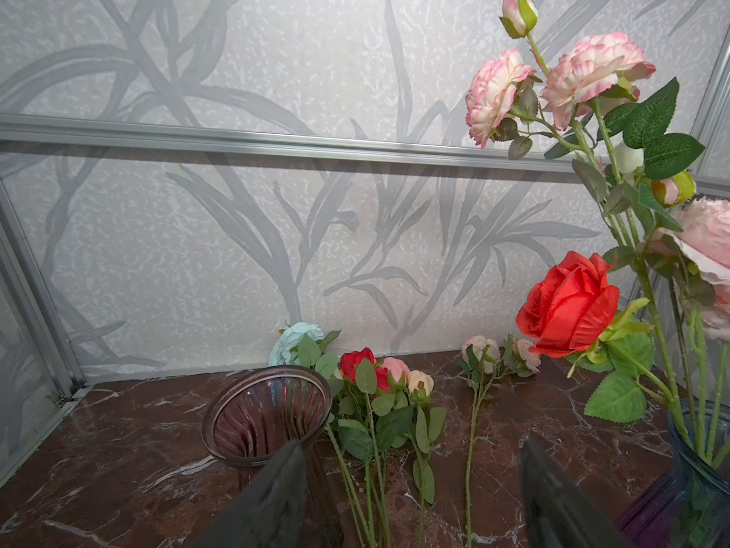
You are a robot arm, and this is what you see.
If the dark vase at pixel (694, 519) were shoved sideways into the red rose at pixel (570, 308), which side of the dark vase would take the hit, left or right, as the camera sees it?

left

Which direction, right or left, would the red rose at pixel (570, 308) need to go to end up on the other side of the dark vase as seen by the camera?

right

